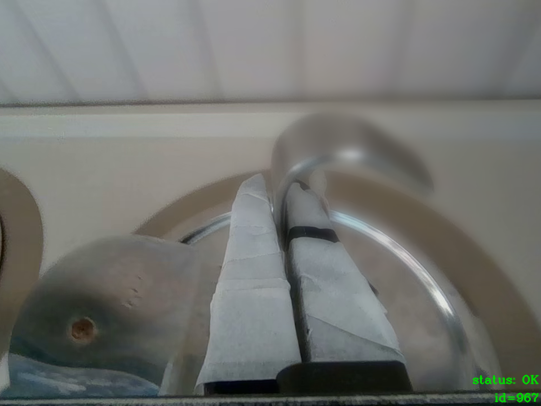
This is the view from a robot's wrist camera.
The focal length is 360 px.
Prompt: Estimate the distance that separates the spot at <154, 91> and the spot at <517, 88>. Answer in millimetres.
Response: 317 mm

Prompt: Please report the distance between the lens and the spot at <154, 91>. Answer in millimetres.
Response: 350 mm

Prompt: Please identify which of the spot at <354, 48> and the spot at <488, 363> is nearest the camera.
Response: the spot at <488, 363>

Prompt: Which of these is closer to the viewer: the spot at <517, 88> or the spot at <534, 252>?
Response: the spot at <534, 252>

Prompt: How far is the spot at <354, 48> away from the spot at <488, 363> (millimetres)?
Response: 235 mm

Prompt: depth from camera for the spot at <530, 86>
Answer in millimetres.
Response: 300 mm

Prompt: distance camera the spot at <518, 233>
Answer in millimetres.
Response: 270 mm

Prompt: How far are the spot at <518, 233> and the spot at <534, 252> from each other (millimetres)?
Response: 16 mm

